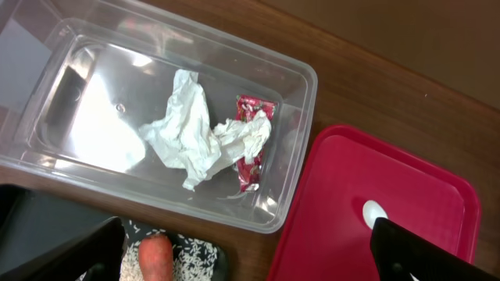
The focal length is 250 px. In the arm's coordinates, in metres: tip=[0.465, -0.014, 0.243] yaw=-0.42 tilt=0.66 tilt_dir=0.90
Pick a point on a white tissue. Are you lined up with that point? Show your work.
White tissue: pixel (197, 149)
Spot straight below the gripper: (214, 199)
Gap right in the picture: about -0.025 m
Gap up in the picture: about 0.060 m
Picture right, in the arm's axes = (cos(yaw), sin(yaw)) = (cos(-0.42), sin(-0.42)) = (0.913, -0.408)
Picture up, in the arm's axes = (-sin(yaw), cos(yaw)) = (0.408, 0.913)
Move = gap right * picture right + gap up * picture up = -0.025 * (0.913, -0.408) + 0.060 * (0.408, 0.913) = (0.002, 0.065) m
New position = tip + move = (0.465, -0.014) + (0.002, 0.065) = (0.467, 0.051) m
Length of the move = sqrt(0.002^2 + 0.065^2) = 0.065 m
Lined up (within 0.02 m)? 0.065 >= 0.02, so no
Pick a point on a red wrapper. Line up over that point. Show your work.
Red wrapper: pixel (251, 104)
Spot straight below the gripper: (214, 199)
Gap right in the picture: about 0.044 m
Gap up in the picture: about 0.126 m
Picture right, in the arm's axes = (cos(yaw), sin(yaw)) = (cos(-0.42), sin(-0.42)) = (0.913, -0.408)
Picture up, in the arm's axes = (-sin(yaw), cos(yaw)) = (0.408, 0.913)
Move = gap right * picture right + gap up * picture up = 0.044 * (0.913, -0.408) + 0.126 * (0.408, 0.913) = (0.092, 0.097) m
New position = tip + move = (0.465, -0.014) + (0.092, 0.097) = (0.557, 0.083) m
Length of the move = sqrt(0.092^2 + 0.097^2) = 0.134 m
Lined up before the move (within 0.02 m)? 0.134 >= 0.02, so no
